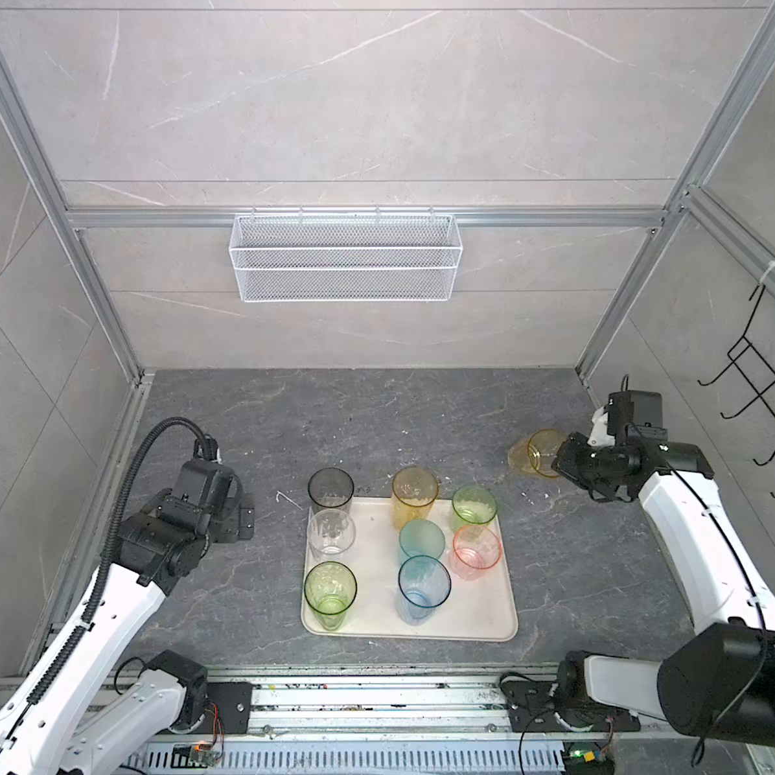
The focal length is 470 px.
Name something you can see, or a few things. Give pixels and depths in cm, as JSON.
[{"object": "teal textured cup", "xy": [418, 537], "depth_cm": 87.8}, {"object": "tall green tumbler glass", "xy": [330, 594], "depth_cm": 84.6}, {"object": "clear tumbler glass", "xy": [331, 531], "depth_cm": 86.9}, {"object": "blue tumbler glass", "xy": [421, 589], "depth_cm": 85.7}, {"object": "tall amber tumbler glass", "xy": [415, 487], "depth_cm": 85.6}, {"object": "dark grey tumbler glass", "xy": [327, 488], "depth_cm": 85.8}]
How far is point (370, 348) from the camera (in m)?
1.224
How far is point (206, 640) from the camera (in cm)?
81.8
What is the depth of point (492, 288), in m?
1.092
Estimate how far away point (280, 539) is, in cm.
93.8
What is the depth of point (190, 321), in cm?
116.2
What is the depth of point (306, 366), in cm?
125.6
